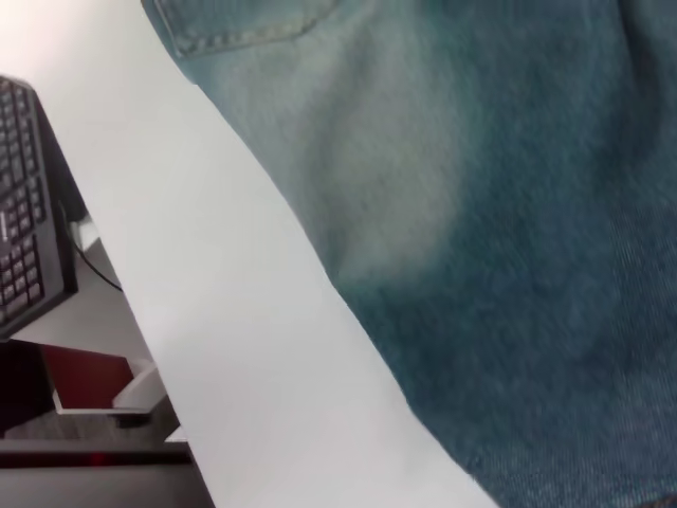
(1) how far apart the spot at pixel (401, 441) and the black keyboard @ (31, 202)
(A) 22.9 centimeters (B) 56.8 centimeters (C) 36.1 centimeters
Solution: (B)
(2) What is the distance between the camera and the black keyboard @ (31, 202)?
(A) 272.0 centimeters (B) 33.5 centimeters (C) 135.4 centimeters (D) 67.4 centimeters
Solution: (D)
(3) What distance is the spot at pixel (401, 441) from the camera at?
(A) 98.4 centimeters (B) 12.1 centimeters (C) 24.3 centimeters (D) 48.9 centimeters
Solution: (C)
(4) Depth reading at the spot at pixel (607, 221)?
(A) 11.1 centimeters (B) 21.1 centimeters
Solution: (B)
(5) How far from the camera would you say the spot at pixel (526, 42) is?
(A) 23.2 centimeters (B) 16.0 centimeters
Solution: (A)
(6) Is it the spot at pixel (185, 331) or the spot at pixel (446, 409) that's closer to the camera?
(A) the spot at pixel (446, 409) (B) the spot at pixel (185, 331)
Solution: (A)
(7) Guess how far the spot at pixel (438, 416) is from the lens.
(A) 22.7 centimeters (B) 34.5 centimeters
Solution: (A)
